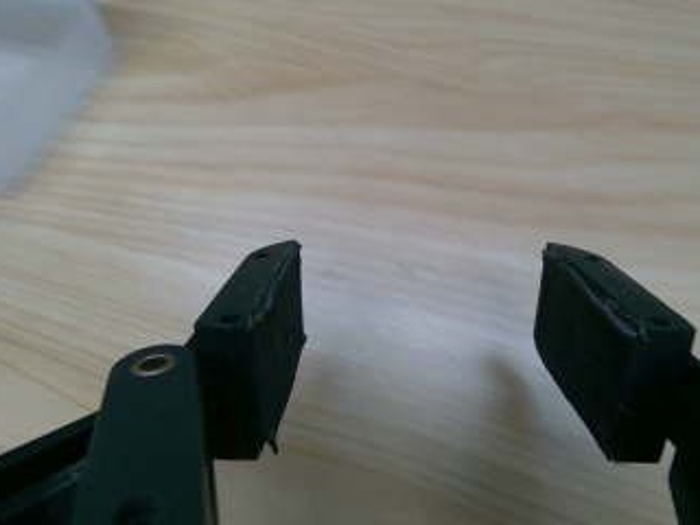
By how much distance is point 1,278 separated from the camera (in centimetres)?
13.5

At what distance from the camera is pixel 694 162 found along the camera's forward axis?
14.4 cm

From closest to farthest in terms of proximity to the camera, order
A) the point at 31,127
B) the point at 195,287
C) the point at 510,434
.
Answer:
1. the point at 510,434
2. the point at 195,287
3. the point at 31,127

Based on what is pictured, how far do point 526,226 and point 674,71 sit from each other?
9.6cm

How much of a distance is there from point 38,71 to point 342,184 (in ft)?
0.330

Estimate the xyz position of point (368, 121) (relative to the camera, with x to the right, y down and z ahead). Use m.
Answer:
(0.007, -0.047, 0.159)

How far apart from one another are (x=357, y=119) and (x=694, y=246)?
0.360 feet

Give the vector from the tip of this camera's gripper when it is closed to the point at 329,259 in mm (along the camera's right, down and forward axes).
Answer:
(-22, -7, 22)

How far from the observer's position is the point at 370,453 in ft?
0.350

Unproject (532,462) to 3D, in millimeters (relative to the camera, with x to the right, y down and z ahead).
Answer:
(41, 45, 103)

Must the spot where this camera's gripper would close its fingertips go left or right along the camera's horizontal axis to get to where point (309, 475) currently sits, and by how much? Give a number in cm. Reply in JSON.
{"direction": "left", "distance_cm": 2.5}

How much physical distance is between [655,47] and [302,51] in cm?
13.5

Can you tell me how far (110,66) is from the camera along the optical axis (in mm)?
179

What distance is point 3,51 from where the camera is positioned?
0.611 ft

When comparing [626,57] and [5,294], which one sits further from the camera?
[626,57]

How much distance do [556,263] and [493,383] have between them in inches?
1.59

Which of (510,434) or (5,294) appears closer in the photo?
(510,434)

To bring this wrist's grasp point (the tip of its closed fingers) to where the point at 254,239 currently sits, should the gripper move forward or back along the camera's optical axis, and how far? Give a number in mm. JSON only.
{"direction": "forward", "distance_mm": 26}

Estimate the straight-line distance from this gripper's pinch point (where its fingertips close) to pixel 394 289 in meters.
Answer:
0.016

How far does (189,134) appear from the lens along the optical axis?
0.160 m

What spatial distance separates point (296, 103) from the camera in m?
0.165

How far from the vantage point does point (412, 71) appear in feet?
0.562

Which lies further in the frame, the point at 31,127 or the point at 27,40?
the point at 27,40

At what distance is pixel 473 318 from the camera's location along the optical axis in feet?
0.400

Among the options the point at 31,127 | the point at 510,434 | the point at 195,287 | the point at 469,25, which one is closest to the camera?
the point at 510,434

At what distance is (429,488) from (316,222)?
76 millimetres

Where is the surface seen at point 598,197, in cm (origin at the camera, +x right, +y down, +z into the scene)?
(7.5, -2.0, 13.9)
